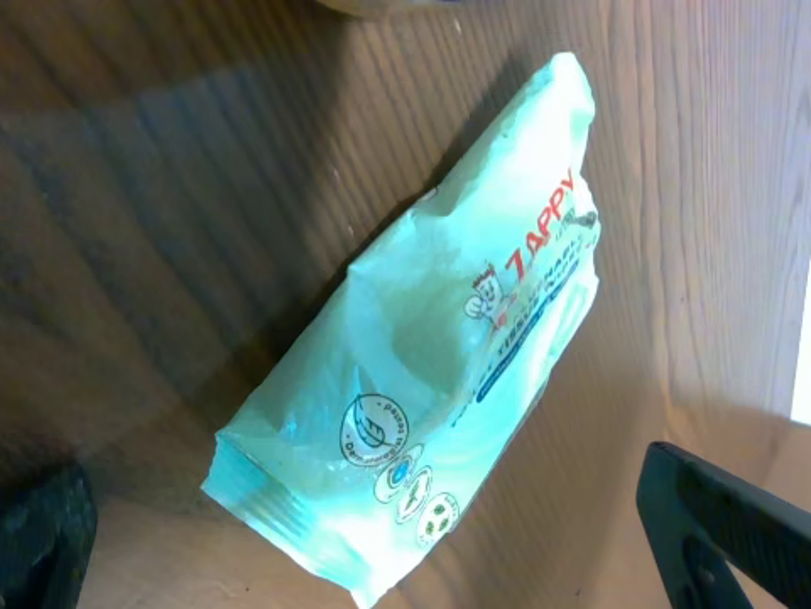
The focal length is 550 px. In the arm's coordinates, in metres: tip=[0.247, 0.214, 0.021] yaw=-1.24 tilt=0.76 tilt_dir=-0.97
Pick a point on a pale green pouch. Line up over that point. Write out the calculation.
Pale green pouch: at (362, 442)
Going straight down, the gripper lands at: (298, 471)
Offset right in the image ~ 0.013 m
Offset up in the image ~ 0.003 m
Image right, in the arm's axes = (cos(yaw), sin(yaw)) = (cos(-1.24), sin(-1.24)) = (0.325, -0.946)
Image up, in the arm's axes = (-sin(yaw), cos(yaw)) = (0.946, 0.325)
Move = offset right * image right + offset up * image up = 0.013 * (0.325, -0.946) + 0.003 * (0.946, 0.325) = (0.007, -0.011) m
Goal = tip + move = (0.247, 0.214) + (0.007, -0.011) = (0.254, 0.203) m
Length of the move = sqrt(0.007**2 + (-0.011)**2) = 0.013 m
Already lined up (within 0.02 m)? 0.013 < 0.02, so yes
